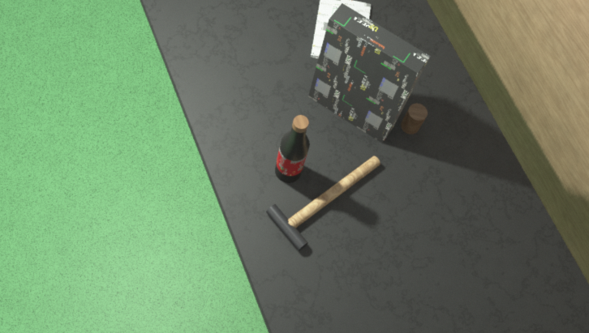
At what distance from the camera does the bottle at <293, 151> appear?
roughly 140 centimetres
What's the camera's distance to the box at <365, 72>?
roughly 142 centimetres
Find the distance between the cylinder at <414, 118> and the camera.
roughly 156 centimetres
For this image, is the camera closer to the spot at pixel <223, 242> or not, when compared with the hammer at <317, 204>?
no
